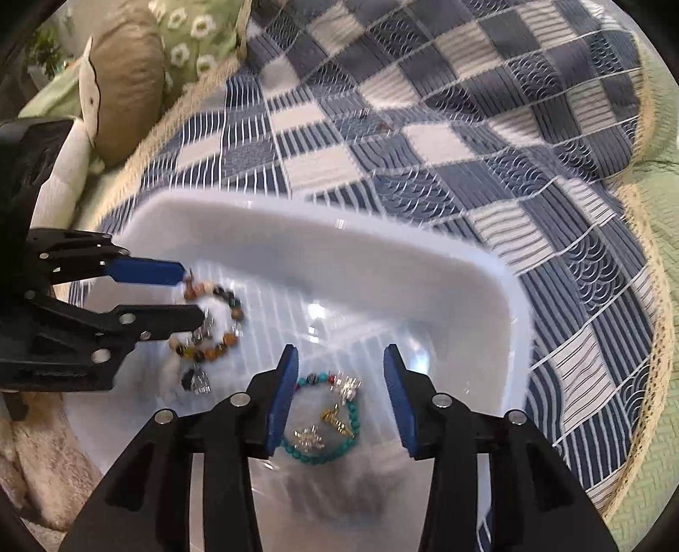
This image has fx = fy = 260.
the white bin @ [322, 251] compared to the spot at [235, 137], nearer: the white bin @ [322, 251]
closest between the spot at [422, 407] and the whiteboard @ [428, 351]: whiteboard not visible
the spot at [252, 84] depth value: 377mm
